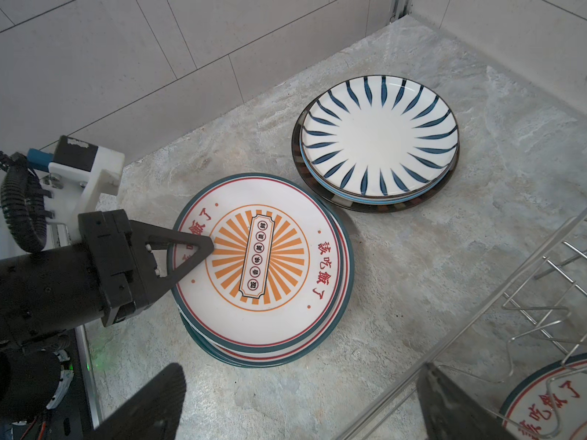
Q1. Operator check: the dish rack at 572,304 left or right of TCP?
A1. right

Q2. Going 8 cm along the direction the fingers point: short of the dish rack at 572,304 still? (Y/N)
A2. Y

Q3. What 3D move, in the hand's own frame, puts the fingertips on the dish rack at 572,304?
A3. right by 29.3 cm; down by 9.2 cm; forward by 14.3 cm

